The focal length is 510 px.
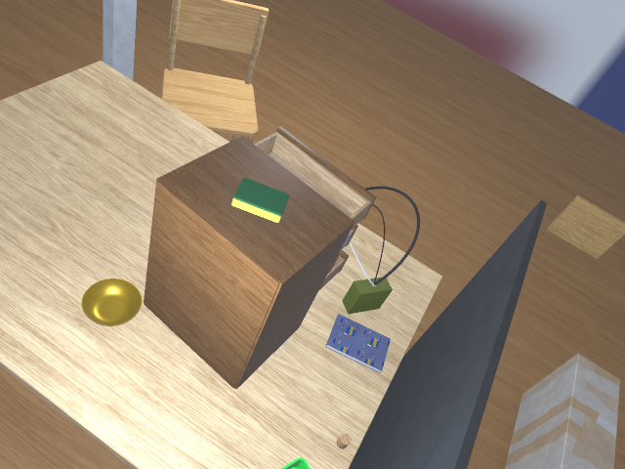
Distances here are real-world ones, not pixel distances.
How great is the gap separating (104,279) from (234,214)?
524mm

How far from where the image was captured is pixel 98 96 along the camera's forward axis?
1.91m

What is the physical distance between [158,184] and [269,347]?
0.51 meters

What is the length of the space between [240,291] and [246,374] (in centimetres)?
32.3

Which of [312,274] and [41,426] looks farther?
[41,426]

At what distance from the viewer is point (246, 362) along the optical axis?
121.5 centimetres

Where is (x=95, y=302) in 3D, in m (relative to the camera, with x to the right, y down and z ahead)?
(-0.578, 0.181, 1.350)

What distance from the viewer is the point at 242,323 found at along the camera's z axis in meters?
1.14

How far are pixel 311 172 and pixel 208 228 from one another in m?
0.39

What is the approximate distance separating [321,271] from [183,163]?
0.83m

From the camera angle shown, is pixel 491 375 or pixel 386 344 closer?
pixel 491 375

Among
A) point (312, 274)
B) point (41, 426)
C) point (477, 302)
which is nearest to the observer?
point (312, 274)

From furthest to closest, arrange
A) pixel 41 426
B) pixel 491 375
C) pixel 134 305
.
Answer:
1. pixel 41 426
2. pixel 134 305
3. pixel 491 375

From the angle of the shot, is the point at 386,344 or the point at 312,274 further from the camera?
the point at 386,344

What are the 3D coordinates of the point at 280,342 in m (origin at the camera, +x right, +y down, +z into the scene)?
(-0.088, 0.298, 1.402)

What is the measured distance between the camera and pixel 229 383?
1.32m

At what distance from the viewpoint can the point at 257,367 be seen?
1359 mm

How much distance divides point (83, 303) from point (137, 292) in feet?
0.44

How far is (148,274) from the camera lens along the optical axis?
4.238 feet

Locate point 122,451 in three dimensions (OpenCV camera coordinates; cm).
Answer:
(-42.8, 48.9, 114.1)

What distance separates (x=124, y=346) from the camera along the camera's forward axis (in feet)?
4.28

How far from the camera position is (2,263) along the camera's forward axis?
135.4cm

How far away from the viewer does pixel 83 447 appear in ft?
5.53
